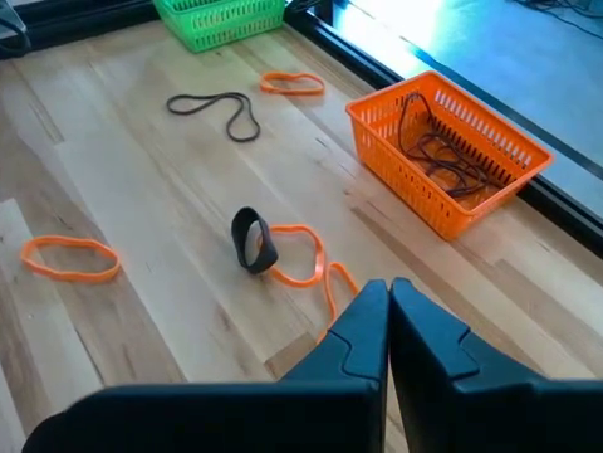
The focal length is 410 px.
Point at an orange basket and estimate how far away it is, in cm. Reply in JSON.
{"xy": [486, 137], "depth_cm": 38.1}
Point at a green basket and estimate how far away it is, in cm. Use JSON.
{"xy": [210, 23], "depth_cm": 46.9}
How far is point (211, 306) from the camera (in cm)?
29.7
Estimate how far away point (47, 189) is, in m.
0.349
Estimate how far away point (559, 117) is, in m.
1.908
